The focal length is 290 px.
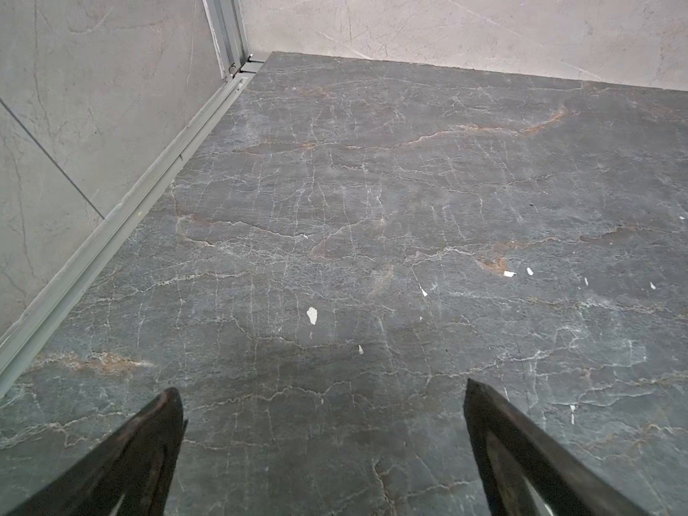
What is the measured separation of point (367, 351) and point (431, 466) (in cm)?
5.5

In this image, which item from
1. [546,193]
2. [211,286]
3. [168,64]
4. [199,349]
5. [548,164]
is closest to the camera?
[199,349]

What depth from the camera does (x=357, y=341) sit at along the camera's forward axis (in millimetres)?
169

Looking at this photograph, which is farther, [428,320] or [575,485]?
[428,320]

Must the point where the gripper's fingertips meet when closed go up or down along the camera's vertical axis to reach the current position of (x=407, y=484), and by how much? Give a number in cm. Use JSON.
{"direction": "down", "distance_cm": 4.8}

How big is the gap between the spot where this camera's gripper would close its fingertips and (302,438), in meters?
0.060

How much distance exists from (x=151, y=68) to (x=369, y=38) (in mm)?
266

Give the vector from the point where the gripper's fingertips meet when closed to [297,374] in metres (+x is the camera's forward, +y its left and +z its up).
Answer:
(0.062, 0.019, -0.012)

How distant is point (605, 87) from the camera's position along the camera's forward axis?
0.330 m

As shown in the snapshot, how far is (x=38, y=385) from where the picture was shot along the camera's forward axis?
150 millimetres

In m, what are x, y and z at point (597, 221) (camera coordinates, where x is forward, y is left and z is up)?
(0.222, -0.186, 0.026)

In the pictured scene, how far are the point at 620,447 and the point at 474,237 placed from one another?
0.400 ft

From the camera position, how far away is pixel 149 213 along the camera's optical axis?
218 mm

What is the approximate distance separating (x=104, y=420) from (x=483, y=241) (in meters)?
0.246

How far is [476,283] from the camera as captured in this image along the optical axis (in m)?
0.192

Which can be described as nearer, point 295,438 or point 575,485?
point 575,485

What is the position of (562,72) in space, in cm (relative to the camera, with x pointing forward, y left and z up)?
(35.4, -26.2, 21.0)

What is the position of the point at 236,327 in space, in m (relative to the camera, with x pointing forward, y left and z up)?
(0.171, 0.065, -0.038)

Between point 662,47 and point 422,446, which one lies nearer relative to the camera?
point 422,446

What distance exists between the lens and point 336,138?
273 millimetres

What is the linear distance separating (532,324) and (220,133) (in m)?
0.295

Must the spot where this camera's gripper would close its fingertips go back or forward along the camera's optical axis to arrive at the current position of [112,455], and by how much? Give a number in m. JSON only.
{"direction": "back", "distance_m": 0.026}

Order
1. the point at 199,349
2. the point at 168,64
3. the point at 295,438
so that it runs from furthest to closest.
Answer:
the point at 168,64 → the point at 199,349 → the point at 295,438

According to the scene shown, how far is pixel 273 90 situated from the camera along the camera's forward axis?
1.057 ft

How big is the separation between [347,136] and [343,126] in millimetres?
17

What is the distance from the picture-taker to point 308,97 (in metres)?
0.313

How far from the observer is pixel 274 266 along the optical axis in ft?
0.638
